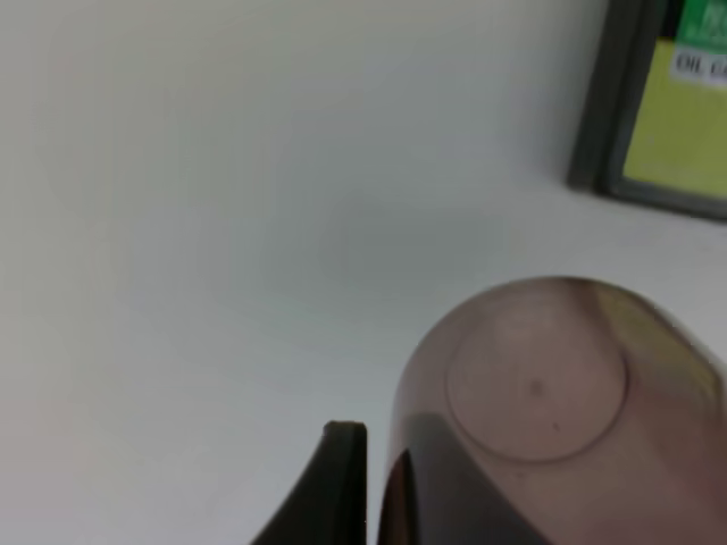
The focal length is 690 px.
Give me the range from the camera to the surface at (x=331, y=256). Answer in cm.
22.5 cm

depth of the surface at (x=160, y=483)
Answer in cm.
24.3 cm

Estimate the distance between the camera and the surface at (x=439, y=493). Answer in cm.
9.4 cm

What's the z-distance of the surface at (x=209, y=412) from the camera, in cm?
23.7 cm

Please compare the surface at (x=680, y=164) and the surface at (x=297, y=87) and say which is nearer to the camera.
the surface at (x=680, y=164)

Tell me the distance from the camera to the surface at (x=382, y=220). Answer in cm.
22.2 cm

